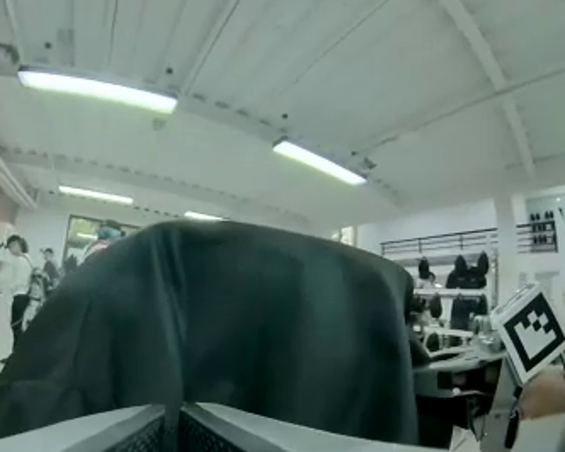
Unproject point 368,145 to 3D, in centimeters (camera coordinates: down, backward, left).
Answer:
(-93.1, -316.9, -101.6)

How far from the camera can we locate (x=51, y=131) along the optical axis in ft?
7.702

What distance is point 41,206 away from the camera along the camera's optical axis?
3.304m

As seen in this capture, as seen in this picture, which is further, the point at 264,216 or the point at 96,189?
the point at 264,216

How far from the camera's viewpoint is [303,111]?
2642mm

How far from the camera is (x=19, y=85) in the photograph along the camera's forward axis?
1.562m

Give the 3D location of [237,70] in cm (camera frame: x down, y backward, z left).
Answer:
(-132.7, -209.3, 29.2)

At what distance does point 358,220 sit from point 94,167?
500.9cm

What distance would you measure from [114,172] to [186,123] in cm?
175.5

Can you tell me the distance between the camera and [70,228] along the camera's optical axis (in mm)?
3489

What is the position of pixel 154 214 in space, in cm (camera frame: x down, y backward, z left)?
(-27.3, -444.4, 235.4)

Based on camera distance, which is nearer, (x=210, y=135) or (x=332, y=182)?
(x=210, y=135)

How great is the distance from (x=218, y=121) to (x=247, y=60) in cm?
65.9

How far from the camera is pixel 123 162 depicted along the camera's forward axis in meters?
3.353

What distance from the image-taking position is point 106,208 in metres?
3.975

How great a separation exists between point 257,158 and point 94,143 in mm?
2207

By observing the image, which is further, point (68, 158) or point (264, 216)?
point (264, 216)

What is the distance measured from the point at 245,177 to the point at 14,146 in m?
3.594

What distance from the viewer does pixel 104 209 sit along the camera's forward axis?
3951 mm

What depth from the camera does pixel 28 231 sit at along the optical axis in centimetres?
307.7

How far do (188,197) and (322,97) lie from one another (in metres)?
2.711
